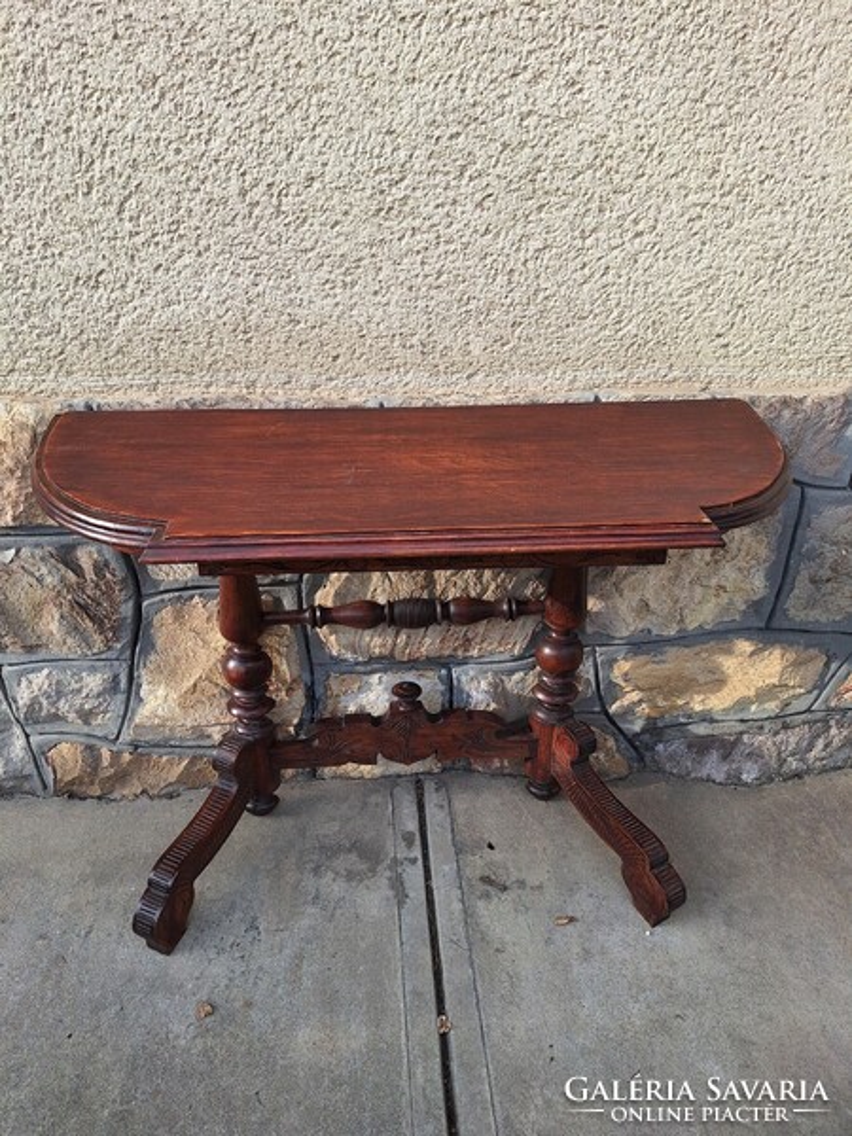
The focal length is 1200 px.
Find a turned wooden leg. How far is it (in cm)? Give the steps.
Position in the image: (231, 769)
Endpoints: (171, 951), (254, 580)
Size in the image = √((254 - 171)² + (951 - 580)²) = 380 px
Physical size ≈ 59.8 cm
Depth = focal length · physical size / size in the image = 1200 · 59.8 / 380 = 188.8 cm
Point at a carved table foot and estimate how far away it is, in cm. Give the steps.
Position in the image: (194, 851)
Endpoints: (148, 945), (248, 745)
Size in the image = √((248 - 148)² + (945 - 745)²) = 224 px
Physical size ≈ 34.6 cm
Depth = focal length · physical size / size in the image = 1200 · 34.6 / 224 = 185.4 cm
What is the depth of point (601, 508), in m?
1.536
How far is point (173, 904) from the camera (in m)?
1.821
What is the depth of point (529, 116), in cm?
167.3
